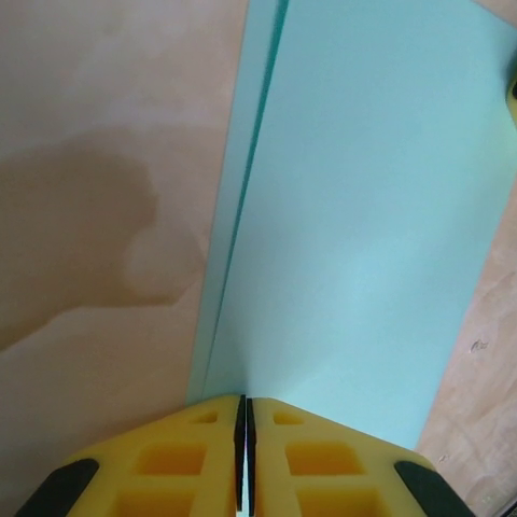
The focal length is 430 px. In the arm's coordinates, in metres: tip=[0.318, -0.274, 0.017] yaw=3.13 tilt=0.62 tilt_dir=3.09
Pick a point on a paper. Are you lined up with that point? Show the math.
Paper: pixel (387, 155)
Spot straight below the gripper: (241, 411)
Offset right in the image: about 0.034 m
Offset up in the image: about 0.052 m
Image right, in the arm's axes = (cos(yaw), sin(yaw)) = (cos(3.13), sin(3.13)) = (-1.000, 0.012)
Image up, in the arm's axes = (-sin(yaw), cos(yaw)) = (-0.012, -1.000)
Move = offset right * image right + offset up * image up = 0.034 * (-1.000, 0.012) + 0.052 * (-0.012, -1.000) = (-0.035, -0.052) m
Goal = tip + move = (0.318, -0.274) + (-0.035, -0.052) = (0.283, -0.326) m
Length of the move = sqrt((-0.035)^2 + (-0.052)^2) = 0.063 m
Lined up (within 0.02 m)? 0.063 >= 0.02, so no
